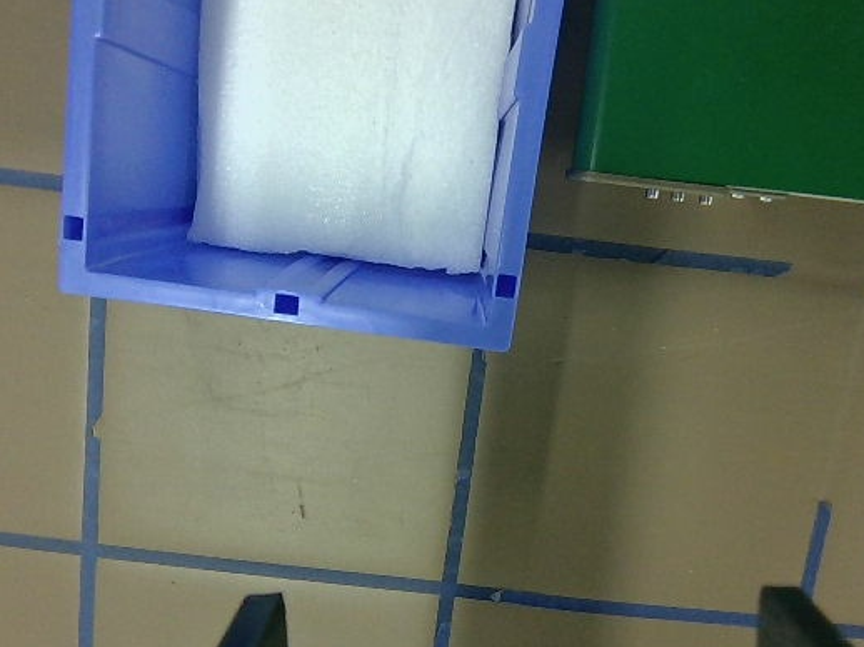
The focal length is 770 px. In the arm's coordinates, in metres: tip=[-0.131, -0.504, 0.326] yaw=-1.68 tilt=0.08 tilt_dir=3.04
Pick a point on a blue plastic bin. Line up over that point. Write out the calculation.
Blue plastic bin: at (130, 114)
Going straight down, the gripper lands at: (476, 326)
Gap right in the image: about -0.162 m
Gap up in the image: about 0.120 m
Image right, in the arm's axes = (cos(yaw), sin(yaw)) = (cos(-1.68), sin(-1.68)) = (-0.109, -0.994)
Image up, in the arm's axes = (-sin(yaw), cos(yaw)) = (0.994, -0.109)
Move = gap right * image right + gap up * image up = -0.162 * (-0.109, -0.994) + 0.120 * (0.994, -0.109) = (0.137, 0.148) m
New position = tip + move = (-0.131, -0.504) + (0.137, 0.148) = (0.006, -0.356) m
Distance to move = sqrt(0.137^2 + 0.148^2) = 0.202 m
Already lined up (within 0.02 m)? 0.202 >= 0.02, so no
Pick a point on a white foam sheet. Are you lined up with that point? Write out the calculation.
White foam sheet: at (354, 45)
Going straight down, the gripper lands at: (476, 326)
Gap right in the image: about -0.066 m
Gap up in the image: about 0.162 m
Image right, in the arm's axes = (cos(yaw), sin(yaw)) = (cos(-1.68), sin(-1.68)) = (-0.109, -0.994)
Image up, in the arm's axes = (-sin(yaw), cos(yaw)) = (0.994, -0.109)
Move = gap right * image right + gap up * image up = -0.066 * (-0.109, -0.994) + 0.162 * (0.994, -0.109) = (0.168, 0.048) m
New position = tip + move = (-0.131, -0.504) + (0.168, 0.048) = (0.037, -0.456) m
Distance to move = sqrt(0.168^2 + 0.048^2) = 0.175 m
Lined up (within 0.02 m)? 0.175 >= 0.02, so no
